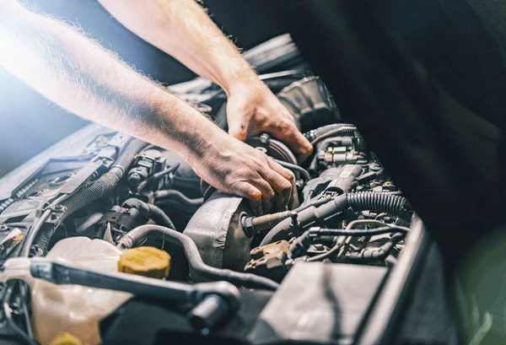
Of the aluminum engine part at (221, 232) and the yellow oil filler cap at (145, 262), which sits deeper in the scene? It would be the aluminum engine part.
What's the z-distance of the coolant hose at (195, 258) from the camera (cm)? About 99.6 centimetres.
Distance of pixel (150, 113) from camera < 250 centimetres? yes
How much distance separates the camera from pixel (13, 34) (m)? Depth: 1.043 metres.
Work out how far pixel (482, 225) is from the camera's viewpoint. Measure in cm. 88.2 centimetres from the camera.
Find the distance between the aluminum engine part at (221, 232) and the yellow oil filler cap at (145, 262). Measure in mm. I'd say 198 millimetres.
